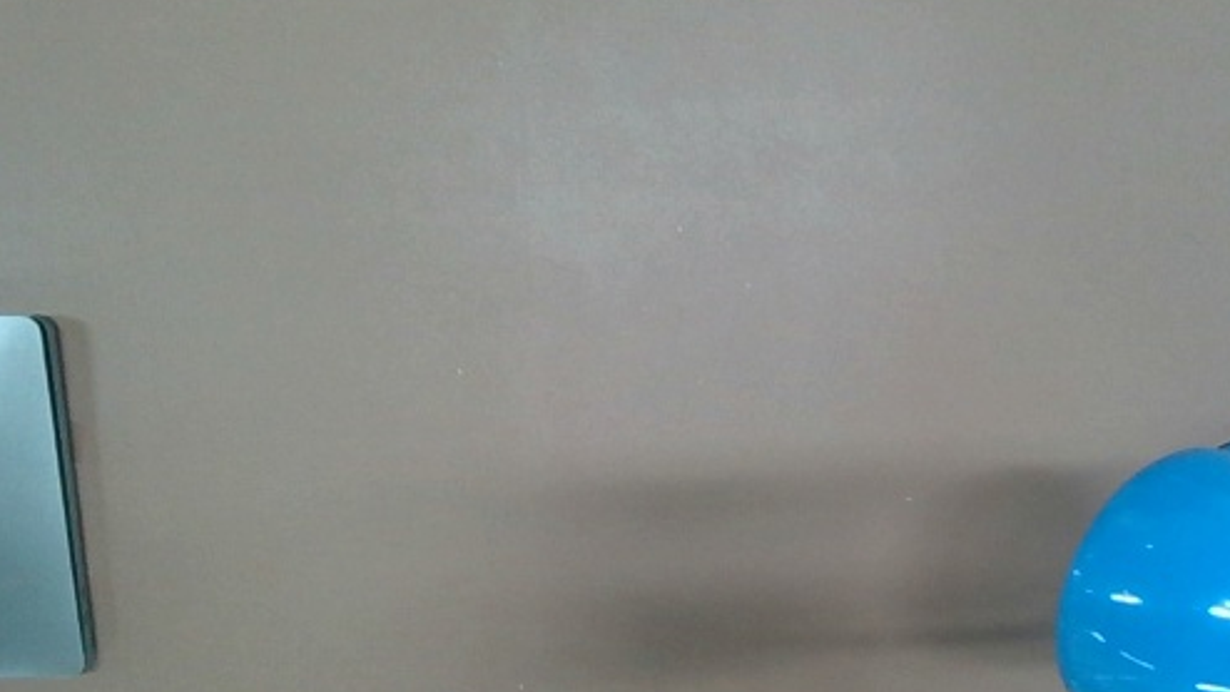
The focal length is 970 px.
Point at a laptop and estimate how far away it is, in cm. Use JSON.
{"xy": [3, 499], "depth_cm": 54.6}
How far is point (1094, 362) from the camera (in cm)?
55.3
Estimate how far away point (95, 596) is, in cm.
56.4
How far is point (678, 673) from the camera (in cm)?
57.8
